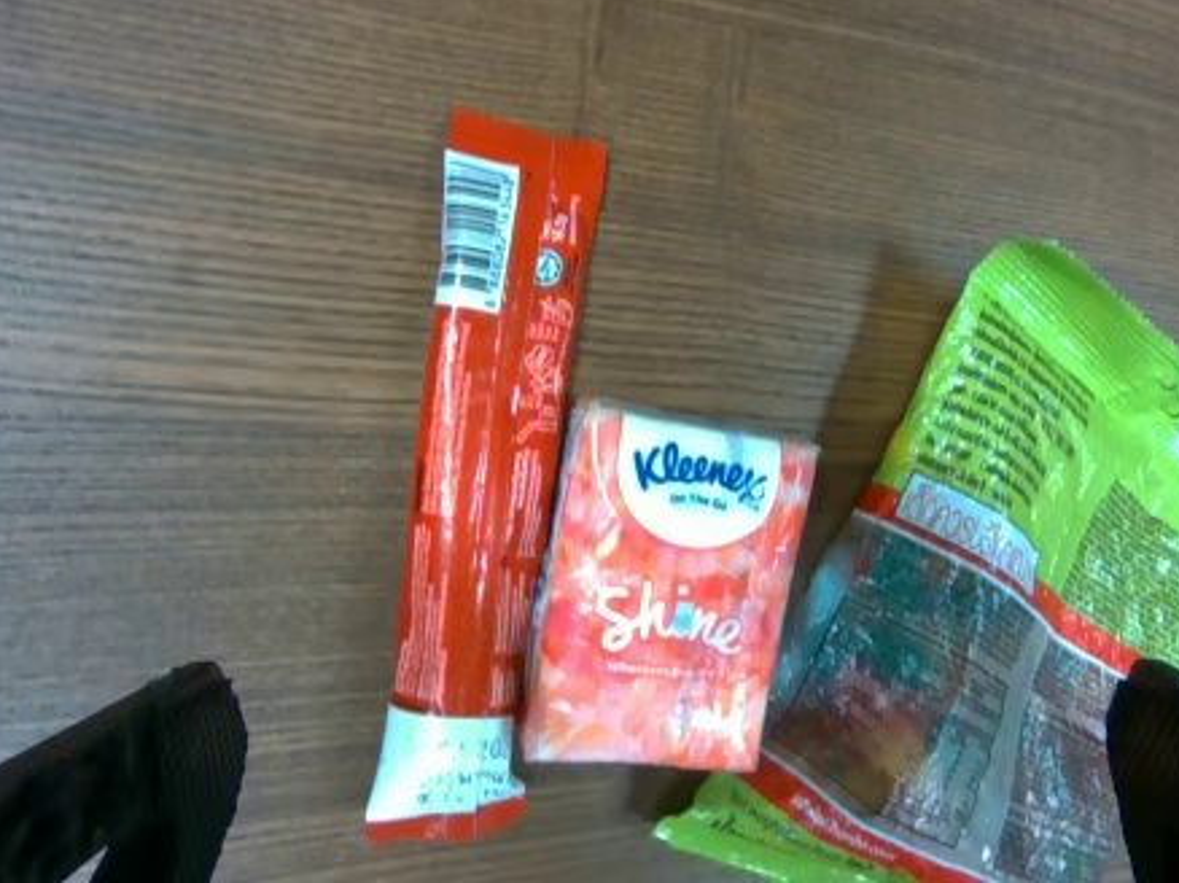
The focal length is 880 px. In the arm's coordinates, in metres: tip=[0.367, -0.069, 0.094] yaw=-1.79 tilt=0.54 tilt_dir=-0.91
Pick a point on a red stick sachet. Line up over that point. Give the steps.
Red stick sachet: pixel (485, 453)
Where the gripper would land: (515, 538)
Error right in the image ~ -0.006 m
Error up in the image ~ 0.018 m
Image right, in the arm's axes = (cos(yaw), sin(yaw)) = (cos(-1.79), sin(-1.79)) = (-0.217, -0.976)
Image up, in the arm's axes = (-sin(yaw), cos(yaw)) = (0.976, -0.217)
Move = error right * image right + error up * image up = -0.006 * (-0.217, -0.976) + 0.018 * (0.976, -0.217) = (0.019, 0.002) m
Goal = tip + move = (0.367, -0.069) + (0.019, 0.002) = (0.386, -0.067) m
Distance to move = sqrt(0.019**2 + 0.002**2) = 0.019 m
Lined up to begin with (within 0.02 m)? 0.019 < 0.02, so yes
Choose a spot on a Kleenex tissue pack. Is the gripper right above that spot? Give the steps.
Kleenex tissue pack: pixel (676, 585)
Where the gripper would land: (515, 538)
Error right in the image ~ 0.031 m
Error up in the image ~ -0.009 m
Image right, in the arm's axes = (cos(yaw), sin(yaw)) = (cos(-1.79), sin(-1.79)) = (-0.217, -0.976)
Image up, in the arm's axes = (-sin(yaw), cos(yaw)) = (0.976, -0.217)
Move = error right * image right + error up * image up = 0.031 * (-0.217, -0.976) + (-0.009) * (0.976, -0.217) = (-0.016, -0.028) m
Goal = tip + move = (0.367, -0.069) + (-0.016, -0.028) = (0.351, -0.097) m
Distance to move = sqrt((-0.016)**2 + (-0.028)**2) = 0.032 m
Lined up (within 0.02 m)? 0.032 >= 0.02, so no
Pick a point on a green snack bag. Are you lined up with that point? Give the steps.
Green snack bag: pixel (1032, 585)
Where the gripper would land: (515, 538)
Error right in the image ~ 0.130 m
Error up in the image ~ -0.019 m
Image right, in the arm's axes = (cos(yaw), sin(yaw)) = (cos(-1.79), sin(-1.79)) = (-0.217, -0.976)
Image up, in the arm's axes = (-sin(yaw), cos(yaw)) = (0.976, -0.217)
Move = error right * image right + error up * image up = 0.130 * (-0.217, -0.976) + (-0.019) * (0.976, -0.217) = (-0.047, -0.123) m
Goal = tip + move = (0.367, -0.069) + (-0.047, -0.123) = (0.320, -0.192) m
Distance to move = sqrt((-0.047)**2 + (-0.123)**2) = 0.132 m
Lined up (within 0.02 m)? 0.132 >= 0.02, so no
